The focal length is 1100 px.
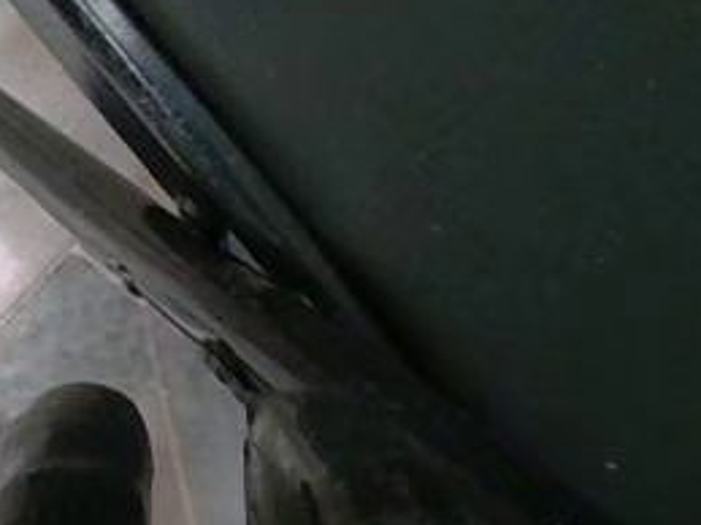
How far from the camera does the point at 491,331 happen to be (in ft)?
0.825

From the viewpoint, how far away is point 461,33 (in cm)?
24.8

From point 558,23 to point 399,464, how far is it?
0.192 meters

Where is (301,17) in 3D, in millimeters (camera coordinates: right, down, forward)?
(-11, -52, 240)

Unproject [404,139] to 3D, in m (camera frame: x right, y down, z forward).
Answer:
(0.011, -0.026, 0.246)

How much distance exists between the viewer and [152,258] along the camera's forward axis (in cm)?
25.7

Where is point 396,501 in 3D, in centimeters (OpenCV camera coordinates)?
(0.3, 1.6, 7.4)

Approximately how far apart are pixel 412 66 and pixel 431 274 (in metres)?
0.045

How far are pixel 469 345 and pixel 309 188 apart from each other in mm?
50

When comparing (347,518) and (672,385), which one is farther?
(672,385)

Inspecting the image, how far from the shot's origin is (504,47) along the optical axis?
251mm

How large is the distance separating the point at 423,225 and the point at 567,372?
0.047m

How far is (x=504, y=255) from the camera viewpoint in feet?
0.826

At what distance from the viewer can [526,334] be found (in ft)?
0.832

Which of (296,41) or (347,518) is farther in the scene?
(296,41)

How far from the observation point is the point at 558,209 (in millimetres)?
255

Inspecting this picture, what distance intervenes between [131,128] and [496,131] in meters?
0.082

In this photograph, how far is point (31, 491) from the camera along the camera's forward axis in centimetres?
7.5

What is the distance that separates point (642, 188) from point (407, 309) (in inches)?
2.35

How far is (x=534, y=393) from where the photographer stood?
25.5 cm
